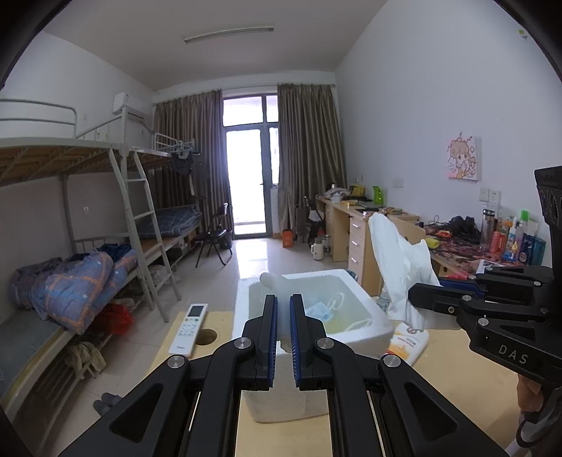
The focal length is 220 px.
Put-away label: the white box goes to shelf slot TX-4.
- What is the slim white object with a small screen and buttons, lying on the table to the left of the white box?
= It looks like a remote control.
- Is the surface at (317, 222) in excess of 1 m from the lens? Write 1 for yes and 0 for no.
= 1
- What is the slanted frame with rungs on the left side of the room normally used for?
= It is normally used for climbing up to the top bunk.
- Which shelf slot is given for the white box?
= The white box goes to shelf slot TX-4.
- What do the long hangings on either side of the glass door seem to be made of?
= Fabric
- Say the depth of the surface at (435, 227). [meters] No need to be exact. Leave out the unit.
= 1.2
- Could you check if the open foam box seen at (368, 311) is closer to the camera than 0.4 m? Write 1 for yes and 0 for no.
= 1
